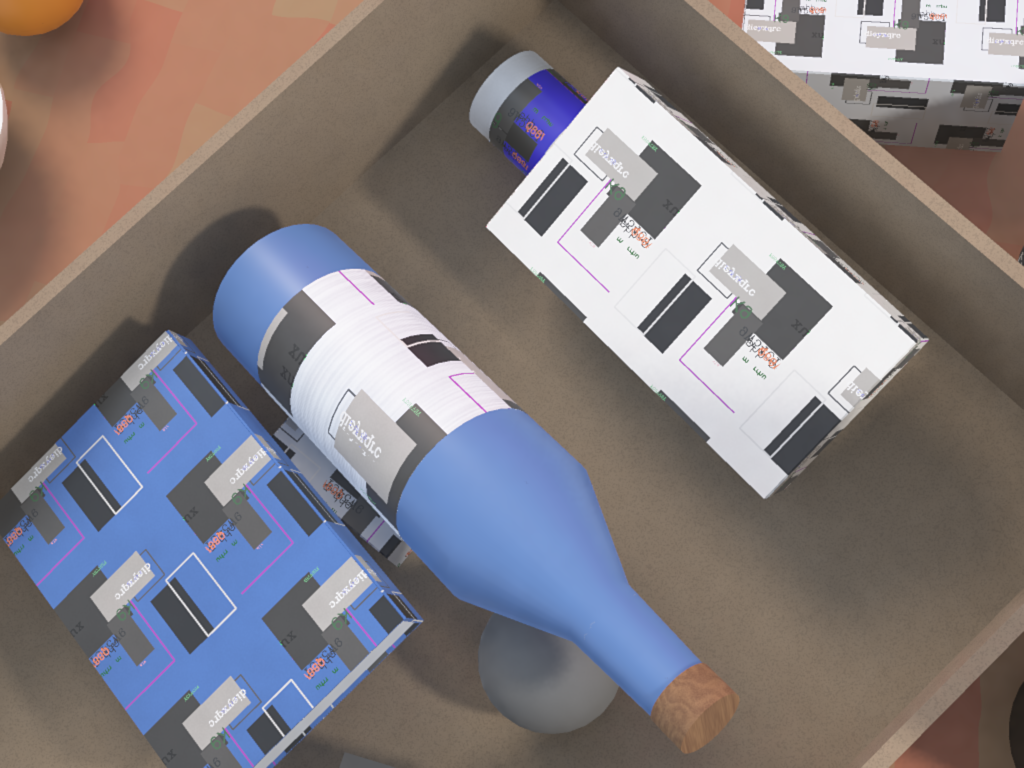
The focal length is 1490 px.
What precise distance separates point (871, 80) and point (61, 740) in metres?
0.51

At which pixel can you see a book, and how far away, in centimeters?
[201, 567], 67.4 centimeters

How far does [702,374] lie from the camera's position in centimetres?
67.2

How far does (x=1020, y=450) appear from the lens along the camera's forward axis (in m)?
0.71

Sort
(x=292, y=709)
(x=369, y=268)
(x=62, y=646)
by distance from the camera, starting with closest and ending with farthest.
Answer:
(x=292, y=709) < (x=369, y=268) < (x=62, y=646)

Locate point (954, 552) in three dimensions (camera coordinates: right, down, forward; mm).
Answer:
(209, 80, 705)

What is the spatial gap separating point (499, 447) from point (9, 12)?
40.3 centimetres

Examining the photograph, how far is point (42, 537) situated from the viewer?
0.70 meters

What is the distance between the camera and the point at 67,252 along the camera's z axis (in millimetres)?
814

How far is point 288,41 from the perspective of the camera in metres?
0.83

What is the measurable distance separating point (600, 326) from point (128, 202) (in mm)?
291

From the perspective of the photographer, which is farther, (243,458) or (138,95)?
(138,95)

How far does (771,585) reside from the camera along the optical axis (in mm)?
712

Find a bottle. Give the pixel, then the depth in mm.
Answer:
[453,465], 605 mm

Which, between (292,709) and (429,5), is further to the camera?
(429,5)

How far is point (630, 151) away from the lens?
68.0 centimetres

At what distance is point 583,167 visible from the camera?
68.9 cm

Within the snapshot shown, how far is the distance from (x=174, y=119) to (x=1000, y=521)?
48.4 centimetres

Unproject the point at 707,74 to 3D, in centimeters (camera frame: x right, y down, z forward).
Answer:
(9.4, -14.9, 71.9)
